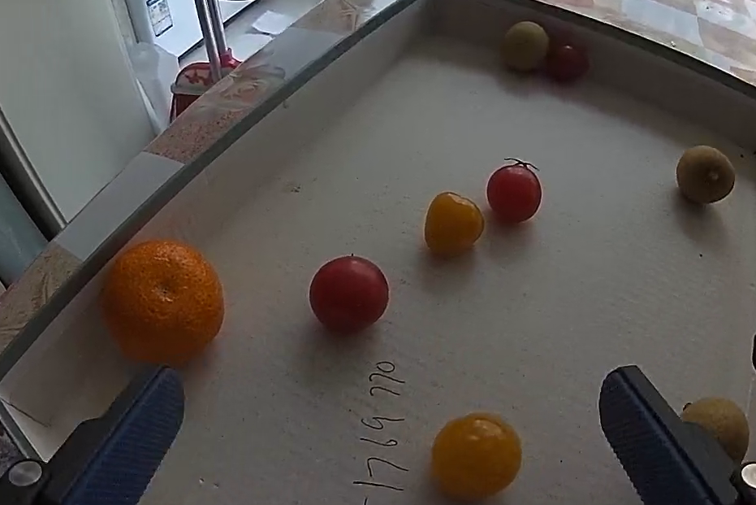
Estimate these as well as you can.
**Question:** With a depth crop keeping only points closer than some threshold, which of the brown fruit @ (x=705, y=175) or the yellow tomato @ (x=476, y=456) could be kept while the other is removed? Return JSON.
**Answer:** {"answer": "the yellow tomato"}

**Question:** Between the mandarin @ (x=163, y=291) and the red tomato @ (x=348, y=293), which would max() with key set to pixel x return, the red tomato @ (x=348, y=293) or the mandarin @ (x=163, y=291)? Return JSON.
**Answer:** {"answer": "the red tomato"}

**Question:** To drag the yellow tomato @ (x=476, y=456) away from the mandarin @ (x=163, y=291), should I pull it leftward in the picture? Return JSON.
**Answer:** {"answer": "no"}

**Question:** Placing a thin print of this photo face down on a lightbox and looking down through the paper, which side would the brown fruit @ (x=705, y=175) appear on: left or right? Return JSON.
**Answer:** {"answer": "left"}

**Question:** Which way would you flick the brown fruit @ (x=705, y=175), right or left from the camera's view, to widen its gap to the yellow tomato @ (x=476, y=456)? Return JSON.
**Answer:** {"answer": "right"}

